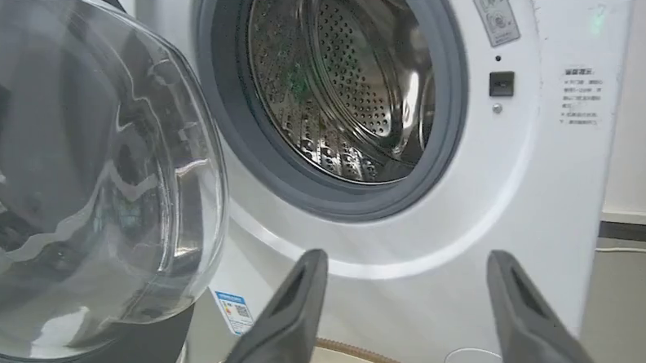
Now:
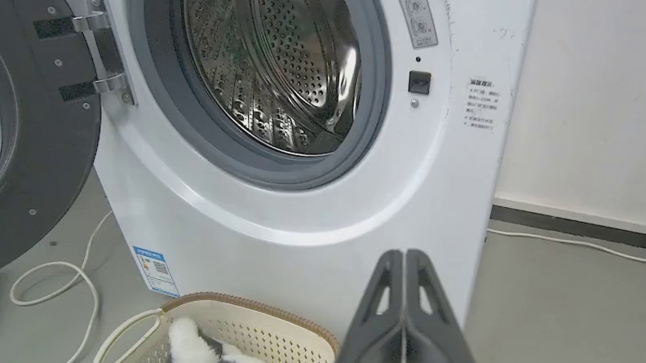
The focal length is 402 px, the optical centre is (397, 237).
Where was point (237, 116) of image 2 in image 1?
[306, 153]
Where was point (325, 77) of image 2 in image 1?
[388, 106]
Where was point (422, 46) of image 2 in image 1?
[502, 43]
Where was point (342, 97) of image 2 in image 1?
[406, 124]
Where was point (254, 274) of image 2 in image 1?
[333, 313]
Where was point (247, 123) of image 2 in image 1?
[316, 159]
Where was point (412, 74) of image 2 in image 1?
[492, 76]
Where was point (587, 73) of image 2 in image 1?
out of view
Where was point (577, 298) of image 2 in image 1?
out of view
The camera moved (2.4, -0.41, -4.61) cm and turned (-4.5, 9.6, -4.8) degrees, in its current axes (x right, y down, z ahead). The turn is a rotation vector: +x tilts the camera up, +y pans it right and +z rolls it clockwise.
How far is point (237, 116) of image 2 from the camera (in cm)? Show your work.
Match in image 1: (306, 153)
Lens distortion: small
Corrected for the turn = (306, 153) rotated by (4.5, -9.6, 4.8) degrees = (238, 103)
Parallax in y = 103 - 116 = -13 px
Pixels from centre = 103 - 237 = -134 px
Depth = (focal length * move down - pixels from centre * move ahead) / parallax = (402 * (-0.41) - (-134) * (-4.61)) / (-13) = (-164.82 - 617.74) / (-13) = -782.56 / (-13) = 60.2 cm
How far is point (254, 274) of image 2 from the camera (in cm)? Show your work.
Match in image 1: (333, 313)
Lens distortion: small
Corrected for the turn = (333, 313) rotated by (4.5, -9.6, 4.8) degrees = (257, 275)
Parallax in x = 257 - 254 = 3 px, too small to triangulate
Depth ~ 63.6 cm
